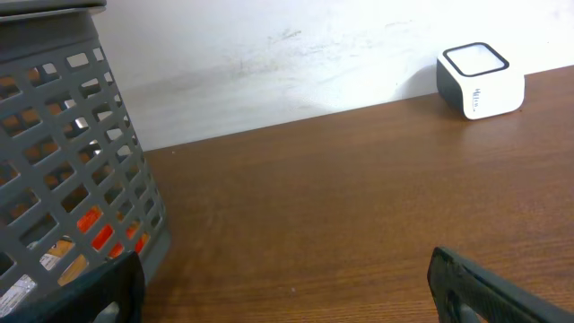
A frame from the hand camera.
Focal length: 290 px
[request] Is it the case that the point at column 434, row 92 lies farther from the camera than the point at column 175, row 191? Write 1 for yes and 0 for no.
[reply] 1
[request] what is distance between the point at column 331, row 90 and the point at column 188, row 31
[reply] Best guess: 30.6 centimeters.
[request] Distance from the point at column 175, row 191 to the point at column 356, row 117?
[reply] It's about 36.7 centimeters.
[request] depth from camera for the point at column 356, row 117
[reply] About 57.6 centimeters from the camera.
